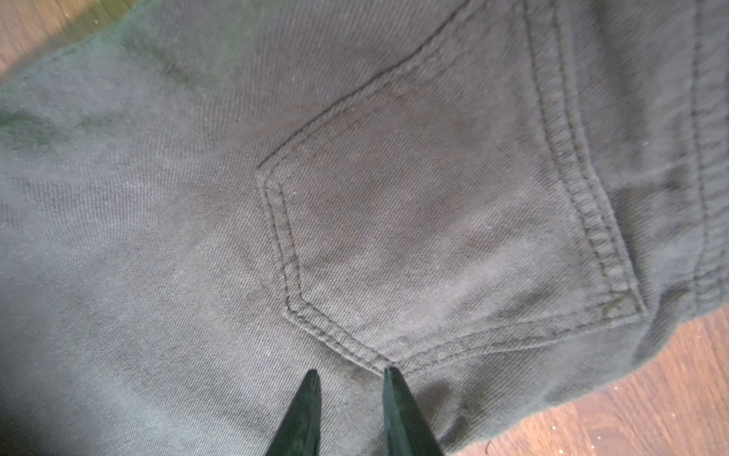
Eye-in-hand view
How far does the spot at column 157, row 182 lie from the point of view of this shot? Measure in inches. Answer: 4.7
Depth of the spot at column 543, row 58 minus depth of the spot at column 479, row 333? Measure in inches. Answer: -1.2
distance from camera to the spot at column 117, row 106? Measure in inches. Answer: 4.5
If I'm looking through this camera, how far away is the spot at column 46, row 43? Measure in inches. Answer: 4.4
